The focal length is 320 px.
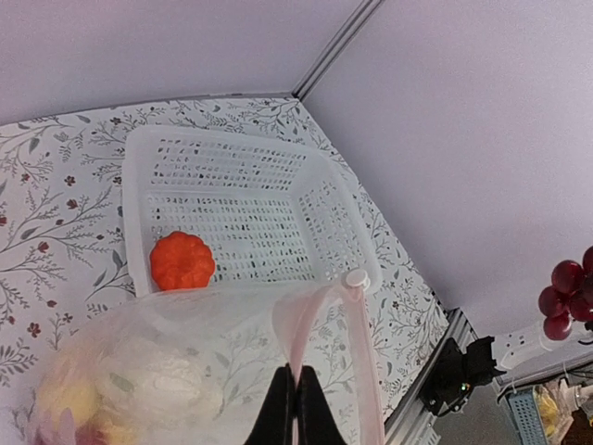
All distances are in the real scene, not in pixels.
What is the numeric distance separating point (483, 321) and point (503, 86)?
0.56m

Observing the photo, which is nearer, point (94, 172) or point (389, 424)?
point (94, 172)

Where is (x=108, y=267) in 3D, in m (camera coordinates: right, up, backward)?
(-0.234, -0.062, -0.352)

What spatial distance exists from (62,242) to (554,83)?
2.882 ft

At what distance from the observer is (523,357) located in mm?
420

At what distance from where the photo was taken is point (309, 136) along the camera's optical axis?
74.7 cm

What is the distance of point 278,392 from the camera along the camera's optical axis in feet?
0.25

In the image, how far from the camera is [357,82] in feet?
2.45

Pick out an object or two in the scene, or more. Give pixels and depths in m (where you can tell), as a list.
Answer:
- pinkish zipper (301, 326)
- orange fruit (182, 260): 0.347 m
- white lattice basket (233, 185): 0.508 m

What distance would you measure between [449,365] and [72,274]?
2.212 ft

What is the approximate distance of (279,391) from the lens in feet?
0.25

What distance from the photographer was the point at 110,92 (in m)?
0.46

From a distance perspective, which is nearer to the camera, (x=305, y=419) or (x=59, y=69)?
(x=305, y=419)

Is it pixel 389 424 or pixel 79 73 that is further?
pixel 389 424

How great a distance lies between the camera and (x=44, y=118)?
383 mm

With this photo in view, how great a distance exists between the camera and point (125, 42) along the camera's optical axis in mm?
396

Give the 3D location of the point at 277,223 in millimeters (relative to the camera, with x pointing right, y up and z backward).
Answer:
(-28, -9, -545)

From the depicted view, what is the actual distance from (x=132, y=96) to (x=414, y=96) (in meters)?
0.60
